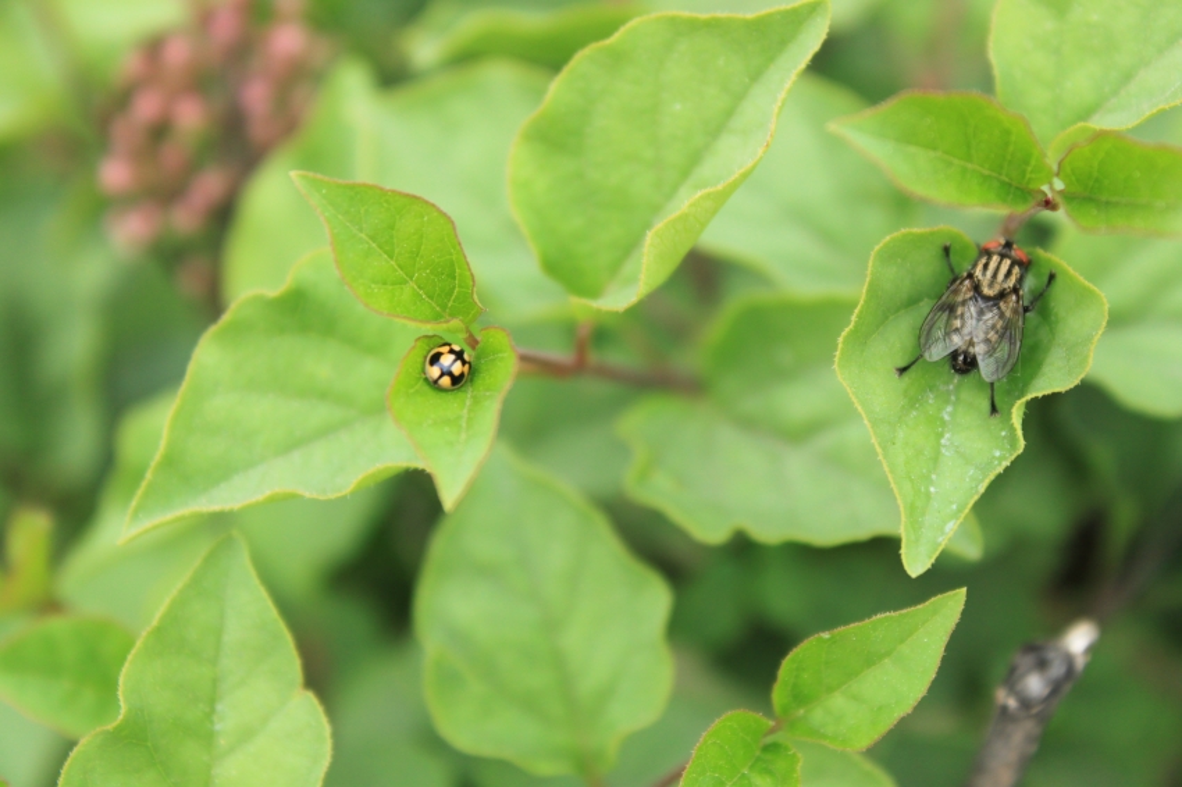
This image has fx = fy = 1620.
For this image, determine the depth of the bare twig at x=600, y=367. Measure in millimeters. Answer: 159 mm
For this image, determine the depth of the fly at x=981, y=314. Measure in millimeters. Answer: 123 mm
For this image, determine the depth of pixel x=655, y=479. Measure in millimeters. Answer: 156 mm
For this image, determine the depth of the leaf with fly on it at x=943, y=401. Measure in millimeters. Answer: 122 mm
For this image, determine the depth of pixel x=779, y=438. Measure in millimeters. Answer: 161 mm
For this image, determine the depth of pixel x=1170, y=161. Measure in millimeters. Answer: 119 mm
